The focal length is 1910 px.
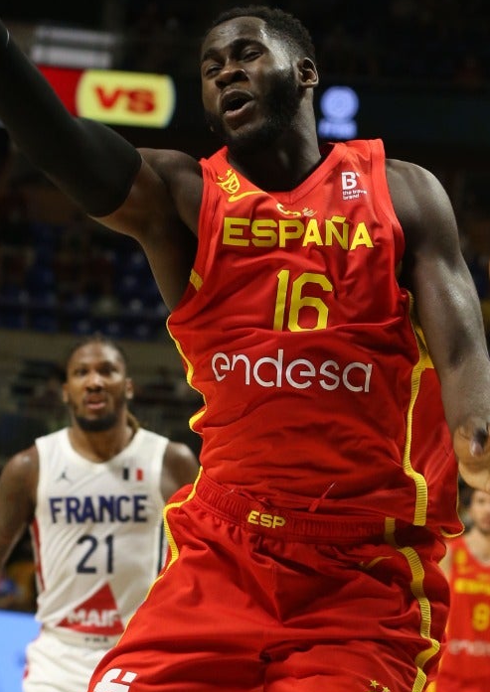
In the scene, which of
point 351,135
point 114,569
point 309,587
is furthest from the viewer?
point 351,135

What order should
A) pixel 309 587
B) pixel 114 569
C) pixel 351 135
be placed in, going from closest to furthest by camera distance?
pixel 309 587
pixel 114 569
pixel 351 135

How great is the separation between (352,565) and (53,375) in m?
16.4

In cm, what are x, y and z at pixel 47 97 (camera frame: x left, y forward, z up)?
(38, 374, 48)

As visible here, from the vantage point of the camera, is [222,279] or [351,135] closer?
[222,279]

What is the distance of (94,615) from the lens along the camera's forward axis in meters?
6.87

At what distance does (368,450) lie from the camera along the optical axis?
377 centimetres

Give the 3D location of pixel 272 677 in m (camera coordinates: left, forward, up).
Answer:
(-0.05, 3.67, -0.64)

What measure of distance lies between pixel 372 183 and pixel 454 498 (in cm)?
68

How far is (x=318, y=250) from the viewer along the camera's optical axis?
12.6ft

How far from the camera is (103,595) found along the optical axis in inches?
272

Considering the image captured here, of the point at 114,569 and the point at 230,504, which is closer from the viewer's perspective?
the point at 230,504

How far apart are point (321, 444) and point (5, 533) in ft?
11.5

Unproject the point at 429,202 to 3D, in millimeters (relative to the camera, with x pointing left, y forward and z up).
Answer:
(-379, 3940, 295)

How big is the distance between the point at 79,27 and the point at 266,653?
20251 mm

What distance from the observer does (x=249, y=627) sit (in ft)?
12.0

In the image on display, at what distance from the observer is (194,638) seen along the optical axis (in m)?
3.67

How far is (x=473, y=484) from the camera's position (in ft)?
11.3

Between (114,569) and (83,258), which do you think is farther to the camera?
(83,258)

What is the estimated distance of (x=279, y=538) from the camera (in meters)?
3.74

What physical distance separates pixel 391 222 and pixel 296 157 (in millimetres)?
280

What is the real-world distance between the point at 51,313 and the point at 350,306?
1901 cm

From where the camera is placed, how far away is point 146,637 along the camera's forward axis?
372cm
